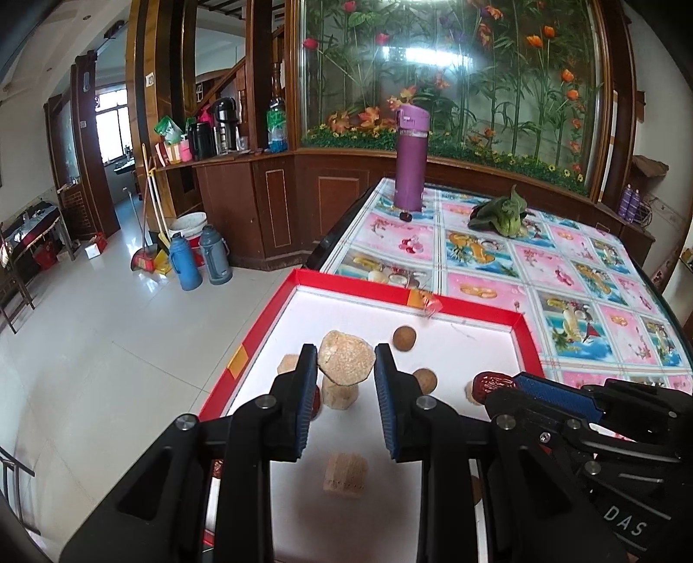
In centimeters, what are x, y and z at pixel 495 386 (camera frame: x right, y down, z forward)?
(7.7, 5.1, 11.2)

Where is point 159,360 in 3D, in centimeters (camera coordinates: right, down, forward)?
(-90.8, 36.7, 104.5)

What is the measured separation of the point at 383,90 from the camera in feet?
3.458

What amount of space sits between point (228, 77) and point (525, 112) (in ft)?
5.956

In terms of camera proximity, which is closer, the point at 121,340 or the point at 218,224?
the point at 121,340

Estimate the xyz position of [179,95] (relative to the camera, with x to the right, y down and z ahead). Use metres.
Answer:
(-1.177, -1.363, 1.266)

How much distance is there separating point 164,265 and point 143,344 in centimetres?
74.4

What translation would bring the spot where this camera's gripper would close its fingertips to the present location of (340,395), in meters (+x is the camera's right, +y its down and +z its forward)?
(-0.002, 0.043, 0.048)

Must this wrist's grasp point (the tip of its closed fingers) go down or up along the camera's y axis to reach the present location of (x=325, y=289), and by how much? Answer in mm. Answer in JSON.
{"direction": "up", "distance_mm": 30}

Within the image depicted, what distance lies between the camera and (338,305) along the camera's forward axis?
0.279 m

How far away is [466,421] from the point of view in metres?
0.069

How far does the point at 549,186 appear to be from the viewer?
1029mm

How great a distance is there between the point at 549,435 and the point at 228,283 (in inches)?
65.27

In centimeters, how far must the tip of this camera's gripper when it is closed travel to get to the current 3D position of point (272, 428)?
6.5

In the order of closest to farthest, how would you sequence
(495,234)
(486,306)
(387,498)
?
(387,498) < (486,306) < (495,234)

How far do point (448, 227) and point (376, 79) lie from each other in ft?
3.535

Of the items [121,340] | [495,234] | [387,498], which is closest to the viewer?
[387,498]

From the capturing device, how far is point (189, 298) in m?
1.419

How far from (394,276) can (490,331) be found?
0.140 m

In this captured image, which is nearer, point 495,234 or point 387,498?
point 387,498

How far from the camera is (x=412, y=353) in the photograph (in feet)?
0.766

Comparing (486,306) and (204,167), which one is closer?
(486,306)

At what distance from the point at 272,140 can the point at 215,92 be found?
75.9 centimetres

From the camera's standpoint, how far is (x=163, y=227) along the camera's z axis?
1.611 meters

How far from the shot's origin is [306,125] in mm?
1261

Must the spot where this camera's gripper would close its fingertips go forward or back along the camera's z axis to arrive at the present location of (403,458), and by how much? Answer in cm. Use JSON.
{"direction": "back", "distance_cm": 6.5}

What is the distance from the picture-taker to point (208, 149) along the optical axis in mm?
1292
